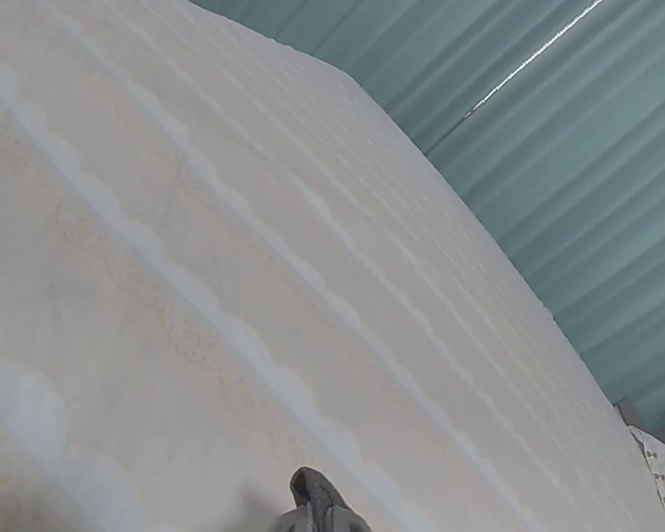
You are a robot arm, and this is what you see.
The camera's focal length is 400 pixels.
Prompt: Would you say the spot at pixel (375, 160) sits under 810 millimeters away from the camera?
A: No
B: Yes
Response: B

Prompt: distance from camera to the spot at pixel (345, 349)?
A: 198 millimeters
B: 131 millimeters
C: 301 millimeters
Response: A

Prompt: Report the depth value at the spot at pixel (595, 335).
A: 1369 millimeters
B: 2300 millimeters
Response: A

